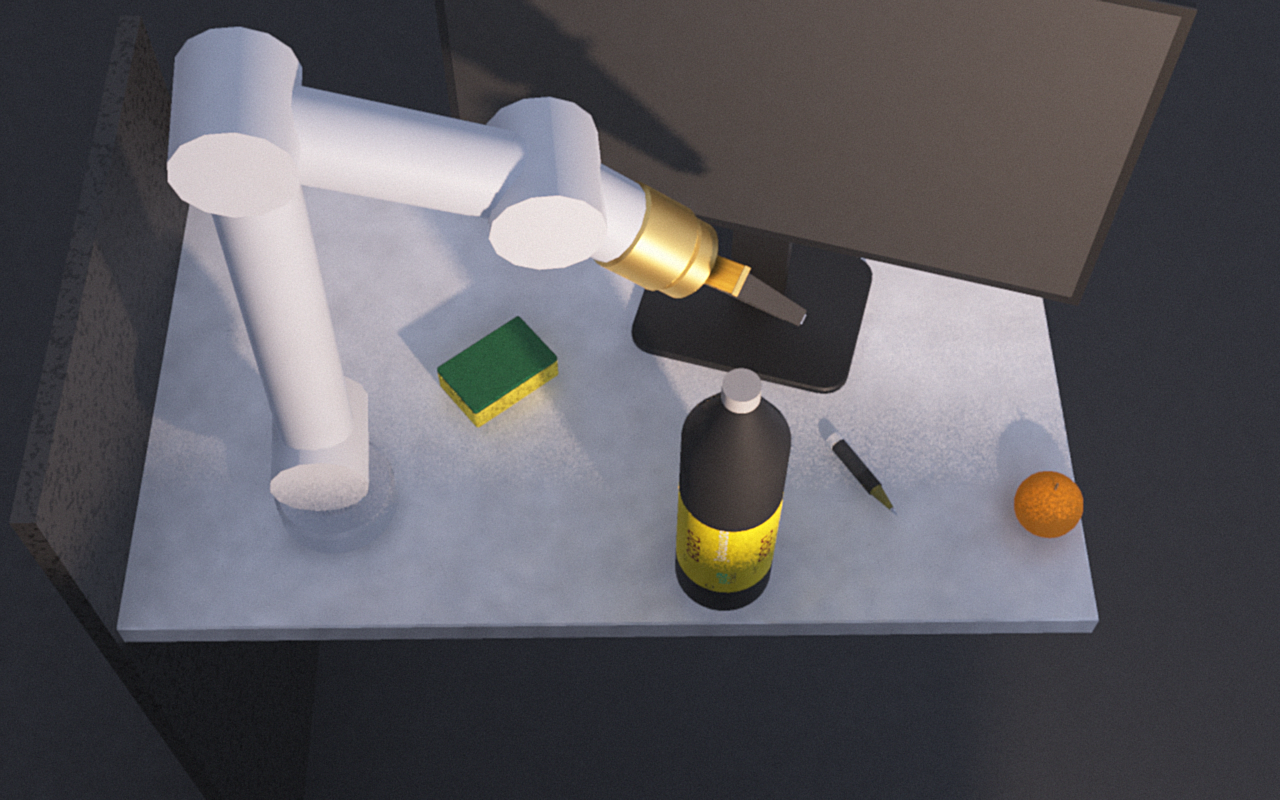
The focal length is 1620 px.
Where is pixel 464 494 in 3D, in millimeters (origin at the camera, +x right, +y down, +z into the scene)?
(-165, 89, 1520)

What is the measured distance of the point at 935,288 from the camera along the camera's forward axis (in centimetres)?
164.7

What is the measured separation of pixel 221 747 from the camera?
5.956ft

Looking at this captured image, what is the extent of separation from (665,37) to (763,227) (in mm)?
242

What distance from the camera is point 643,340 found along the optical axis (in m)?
1.600

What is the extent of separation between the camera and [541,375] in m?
1.566

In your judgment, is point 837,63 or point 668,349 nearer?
point 837,63

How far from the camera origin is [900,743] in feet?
7.601

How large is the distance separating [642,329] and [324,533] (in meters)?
0.375

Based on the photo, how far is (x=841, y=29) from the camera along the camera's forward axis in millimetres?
1281

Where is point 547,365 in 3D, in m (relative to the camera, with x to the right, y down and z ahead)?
(-0.089, -0.033, 1.560)

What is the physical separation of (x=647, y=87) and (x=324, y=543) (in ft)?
1.641

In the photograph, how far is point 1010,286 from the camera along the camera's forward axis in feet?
4.887

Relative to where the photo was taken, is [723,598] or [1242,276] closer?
[723,598]

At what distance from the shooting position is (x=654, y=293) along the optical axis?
1.631 meters

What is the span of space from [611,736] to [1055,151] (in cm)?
126.6

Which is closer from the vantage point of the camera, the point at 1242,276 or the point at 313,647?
the point at 313,647
